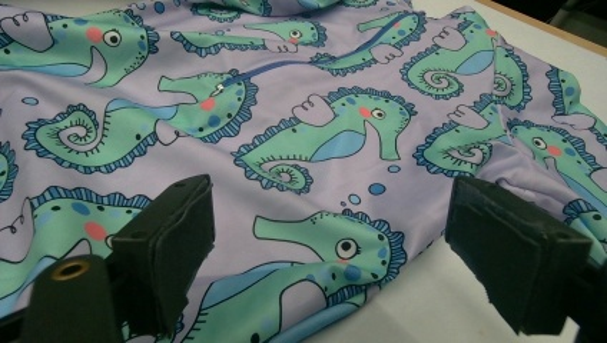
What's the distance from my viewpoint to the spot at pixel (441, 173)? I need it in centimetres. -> 15.1
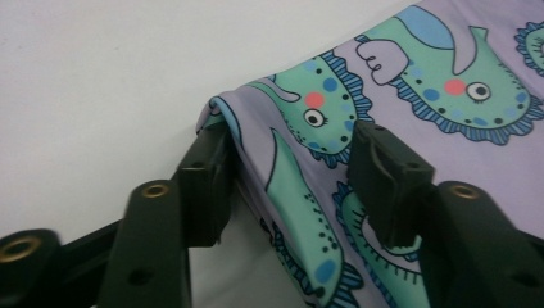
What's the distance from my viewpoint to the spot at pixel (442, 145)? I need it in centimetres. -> 10.9
